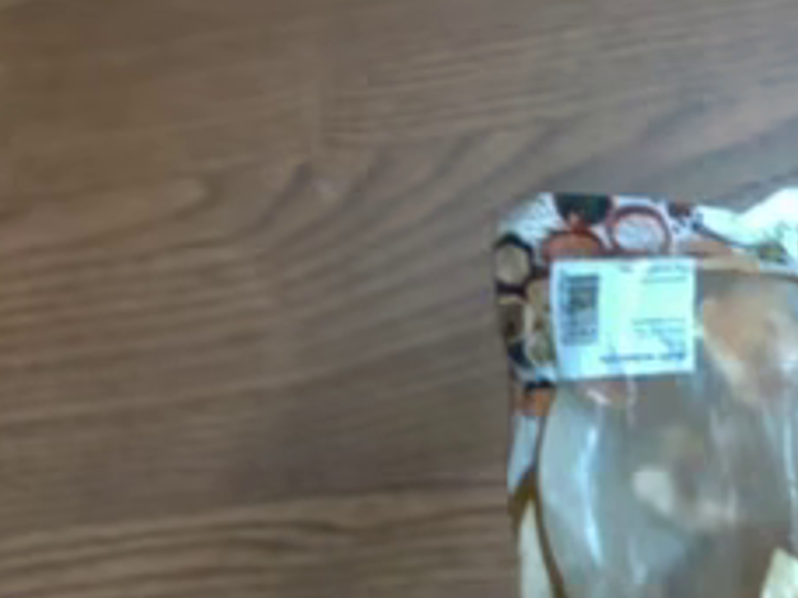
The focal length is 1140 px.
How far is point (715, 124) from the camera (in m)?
0.412
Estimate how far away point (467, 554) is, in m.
0.394
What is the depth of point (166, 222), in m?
0.429
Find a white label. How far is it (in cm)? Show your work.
Pixel: (624, 299)
Edge pixels: (551, 319), (691, 319)
Size in pixels = 691 − 551 = 140 px
Actual size ≈ 4.7 cm
Depth = focal length × actual size ÷ size in pixels = 1140 × 4.7 ÷ 140 = 38.3 cm
